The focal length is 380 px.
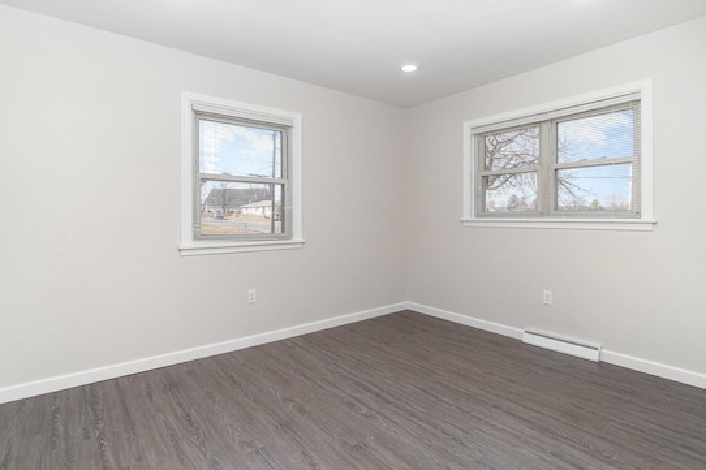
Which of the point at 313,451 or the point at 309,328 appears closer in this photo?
the point at 313,451

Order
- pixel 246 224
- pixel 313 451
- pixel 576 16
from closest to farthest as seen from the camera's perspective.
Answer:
pixel 313 451 → pixel 576 16 → pixel 246 224

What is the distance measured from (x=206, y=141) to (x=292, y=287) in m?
1.55

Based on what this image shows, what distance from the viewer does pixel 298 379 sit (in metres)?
2.82

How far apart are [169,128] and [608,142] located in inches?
139

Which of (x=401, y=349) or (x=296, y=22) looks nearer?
(x=296, y=22)

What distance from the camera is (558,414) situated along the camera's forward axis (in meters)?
2.24

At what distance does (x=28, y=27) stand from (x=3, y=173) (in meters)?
0.96

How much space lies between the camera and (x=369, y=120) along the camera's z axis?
171 inches

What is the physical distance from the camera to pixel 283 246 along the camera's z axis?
12.3ft

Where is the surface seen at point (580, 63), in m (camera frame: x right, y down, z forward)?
(1.90, -1.44, 3.06)

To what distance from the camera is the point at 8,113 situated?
2509 mm

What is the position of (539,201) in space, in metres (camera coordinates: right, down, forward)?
(1.75, -0.32, 3.48)

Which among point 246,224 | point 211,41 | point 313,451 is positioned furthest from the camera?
point 246,224

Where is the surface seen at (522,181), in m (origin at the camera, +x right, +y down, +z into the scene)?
(1.66, -0.52, 3.64)

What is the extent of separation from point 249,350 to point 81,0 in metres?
2.78

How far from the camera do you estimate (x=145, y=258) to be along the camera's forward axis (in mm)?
3003

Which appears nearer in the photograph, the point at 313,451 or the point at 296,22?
the point at 313,451

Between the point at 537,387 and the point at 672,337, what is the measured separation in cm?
106

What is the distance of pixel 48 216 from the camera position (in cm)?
265

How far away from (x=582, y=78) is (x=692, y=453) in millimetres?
2681

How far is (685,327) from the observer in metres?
2.58

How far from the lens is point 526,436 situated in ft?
6.66
